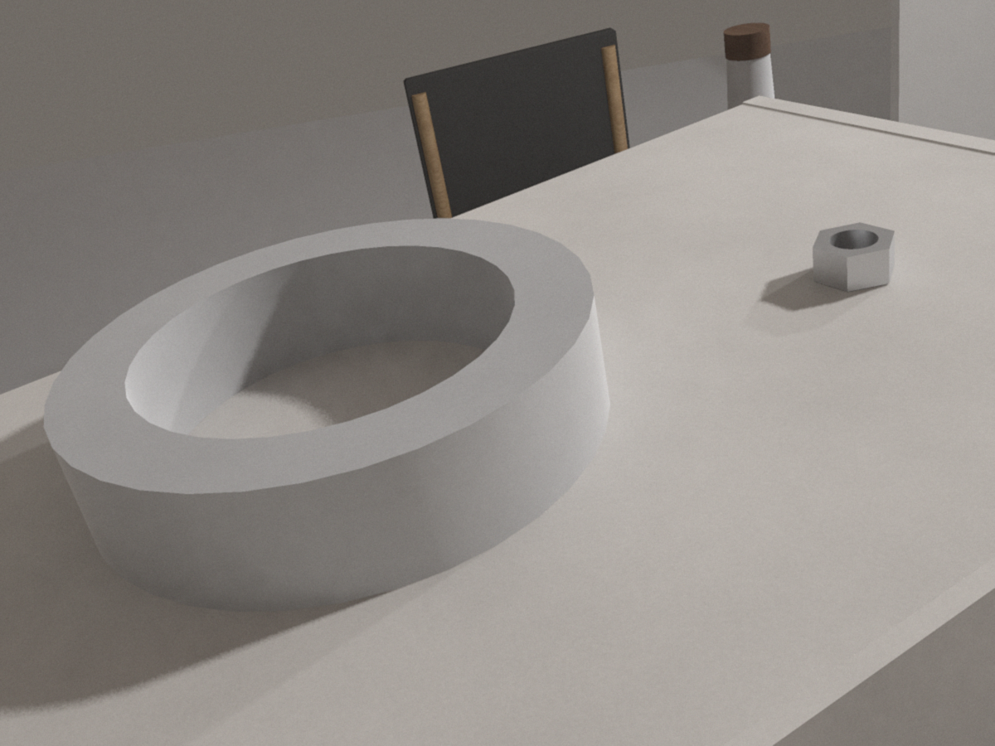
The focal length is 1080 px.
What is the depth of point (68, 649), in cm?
17.6
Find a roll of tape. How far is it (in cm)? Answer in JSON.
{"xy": [349, 477], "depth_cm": 16.4}
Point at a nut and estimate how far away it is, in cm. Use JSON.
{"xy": [854, 257], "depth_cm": 23.0}
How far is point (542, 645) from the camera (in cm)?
15.8
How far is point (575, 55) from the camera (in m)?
2.071
